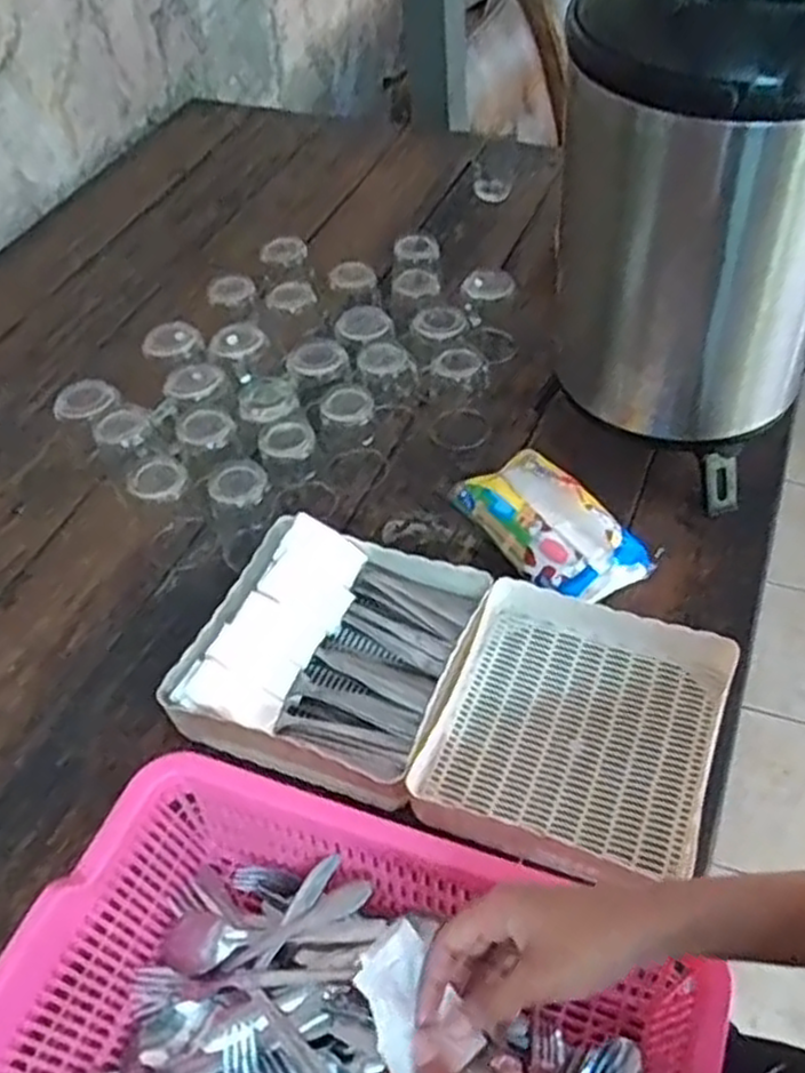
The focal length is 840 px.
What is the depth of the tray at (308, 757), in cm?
71.7
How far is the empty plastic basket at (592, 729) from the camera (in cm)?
67.2
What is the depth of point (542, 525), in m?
0.779
